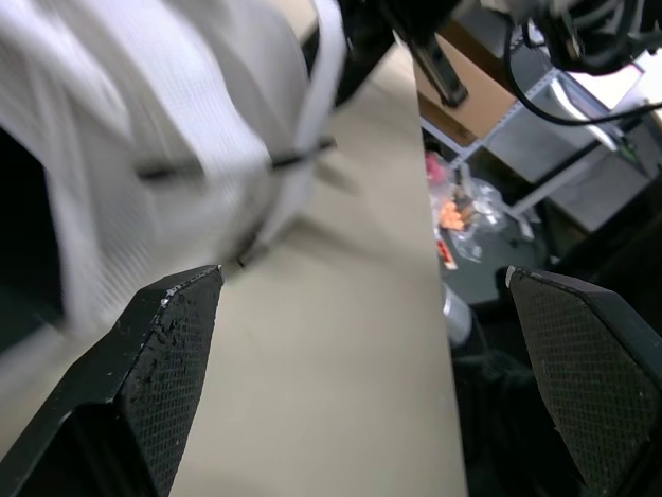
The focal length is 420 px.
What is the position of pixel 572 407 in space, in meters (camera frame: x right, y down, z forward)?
(0.044, 0.029, 0.076)

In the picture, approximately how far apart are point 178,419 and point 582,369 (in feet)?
0.235

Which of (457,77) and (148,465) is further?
(457,77)

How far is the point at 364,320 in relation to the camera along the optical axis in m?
0.184

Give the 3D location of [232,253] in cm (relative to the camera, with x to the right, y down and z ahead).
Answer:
(-3.7, 0.2, 15.8)

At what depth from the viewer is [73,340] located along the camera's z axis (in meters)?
0.108

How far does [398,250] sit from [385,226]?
0.63 inches

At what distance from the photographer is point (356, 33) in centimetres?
18.1

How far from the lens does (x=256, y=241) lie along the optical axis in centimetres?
16.5

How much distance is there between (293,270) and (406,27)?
0.113 metres

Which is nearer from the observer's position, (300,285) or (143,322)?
(143,322)

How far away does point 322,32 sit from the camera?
0.449 feet

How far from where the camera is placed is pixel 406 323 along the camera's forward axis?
7.82 inches

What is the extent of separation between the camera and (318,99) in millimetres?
138

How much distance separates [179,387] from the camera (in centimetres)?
7.4

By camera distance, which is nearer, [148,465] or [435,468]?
[148,465]

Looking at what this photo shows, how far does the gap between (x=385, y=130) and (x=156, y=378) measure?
25.8 cm

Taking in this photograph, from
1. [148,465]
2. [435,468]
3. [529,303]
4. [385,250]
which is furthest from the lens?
[385,250]

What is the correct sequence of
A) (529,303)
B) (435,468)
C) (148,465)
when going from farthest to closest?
(435,468), (529,303), (148,465)

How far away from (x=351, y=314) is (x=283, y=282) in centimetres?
3.4

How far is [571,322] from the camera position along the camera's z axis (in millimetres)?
77

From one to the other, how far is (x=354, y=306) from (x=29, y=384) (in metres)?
0.119

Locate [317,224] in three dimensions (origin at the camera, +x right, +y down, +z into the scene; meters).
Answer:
(-0.007, -0.012, 0.200)
